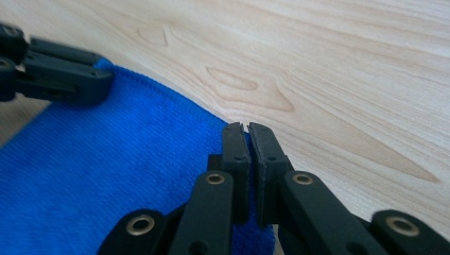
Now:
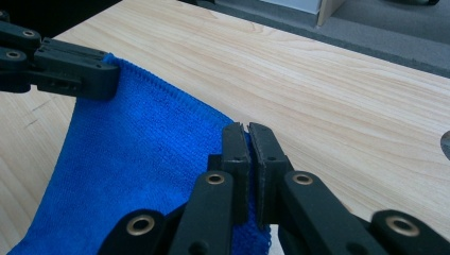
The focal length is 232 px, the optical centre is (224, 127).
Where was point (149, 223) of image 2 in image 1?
on the gripper
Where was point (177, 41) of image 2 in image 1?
out of view
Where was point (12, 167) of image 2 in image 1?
out of view
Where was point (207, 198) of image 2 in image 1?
on the gripper
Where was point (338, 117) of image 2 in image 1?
[398, 35]
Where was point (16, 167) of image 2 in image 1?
out of view
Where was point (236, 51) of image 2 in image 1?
out of view
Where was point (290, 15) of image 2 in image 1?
out of view
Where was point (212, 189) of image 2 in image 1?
on the gripper
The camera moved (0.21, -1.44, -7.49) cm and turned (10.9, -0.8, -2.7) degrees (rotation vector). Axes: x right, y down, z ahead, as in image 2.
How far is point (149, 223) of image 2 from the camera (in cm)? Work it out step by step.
In image 1: it moves with the camera, so can't triangulate
Depth by eye ≈ 5.6 cm
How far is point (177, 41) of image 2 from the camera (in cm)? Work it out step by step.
In image 1: out of view, so can't triangulate
Depth by eye ≈ 33.4 cm
